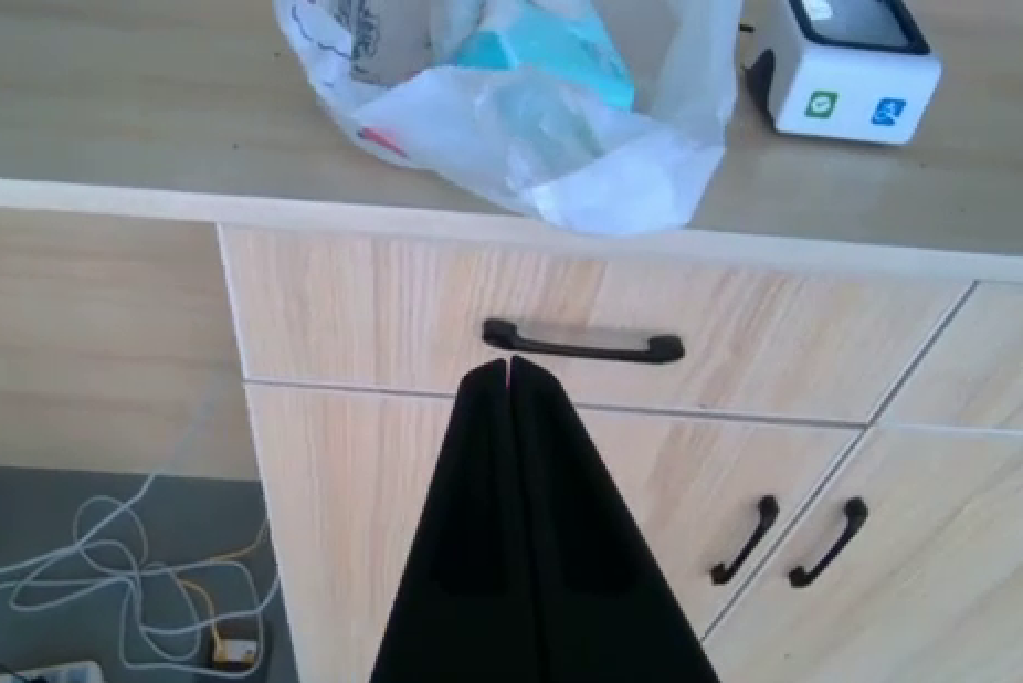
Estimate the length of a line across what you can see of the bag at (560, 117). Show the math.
True size ≈ 20.2 cm
Endpoints: (332, 117), (730, 117)
Apparent size = 730 − 332 = 398 px
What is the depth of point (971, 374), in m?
0.45
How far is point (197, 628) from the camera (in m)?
1.24
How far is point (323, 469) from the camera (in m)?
0.57
